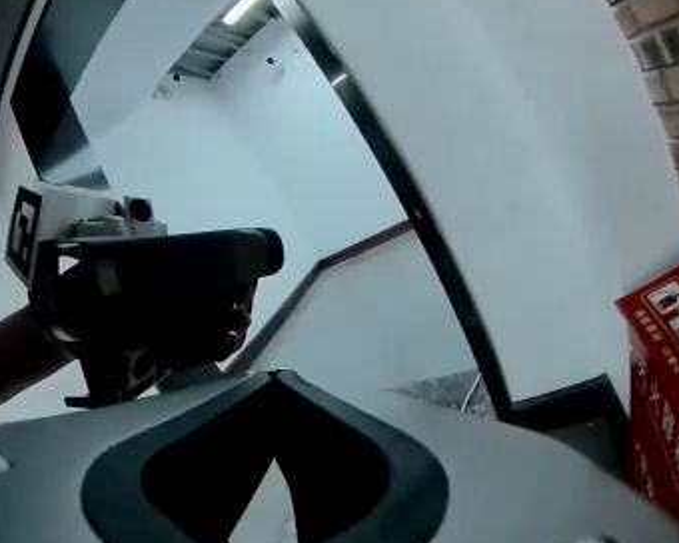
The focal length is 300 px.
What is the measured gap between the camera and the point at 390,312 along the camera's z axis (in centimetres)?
237.5

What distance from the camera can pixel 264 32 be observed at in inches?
128.94

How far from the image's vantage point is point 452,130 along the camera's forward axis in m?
0.66

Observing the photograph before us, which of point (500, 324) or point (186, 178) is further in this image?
point (186, 178)

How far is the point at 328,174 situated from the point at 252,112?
1456 millimetres

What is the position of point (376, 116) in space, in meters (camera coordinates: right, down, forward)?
(0.100, -0.371, 0.683)

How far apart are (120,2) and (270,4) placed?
264.0 cm

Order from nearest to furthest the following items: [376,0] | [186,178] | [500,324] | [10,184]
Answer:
[376,0] → [500,324] → [10,184] → [186,178]

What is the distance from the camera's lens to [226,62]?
3587 mm

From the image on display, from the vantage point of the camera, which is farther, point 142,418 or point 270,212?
point 270,212

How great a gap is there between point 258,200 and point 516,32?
141.29 inches

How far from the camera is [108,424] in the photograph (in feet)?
0.19

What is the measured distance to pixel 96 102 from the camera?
1761mm

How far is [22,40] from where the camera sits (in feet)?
2.75

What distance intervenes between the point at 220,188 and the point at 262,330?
1.66m

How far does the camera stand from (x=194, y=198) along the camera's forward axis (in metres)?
2.78

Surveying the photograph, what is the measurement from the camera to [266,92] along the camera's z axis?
3.65 metres

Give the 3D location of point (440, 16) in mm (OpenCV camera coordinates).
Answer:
(256, -556, 543)

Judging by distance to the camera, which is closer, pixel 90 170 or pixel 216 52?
pixel 90 170

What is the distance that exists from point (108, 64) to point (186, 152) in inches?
55.96

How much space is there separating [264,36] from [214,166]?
203.0 cm

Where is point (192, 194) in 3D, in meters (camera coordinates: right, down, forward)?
(-1.489, -0.770, 2.779)

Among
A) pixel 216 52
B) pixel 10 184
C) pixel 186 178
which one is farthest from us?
pixel 216 52
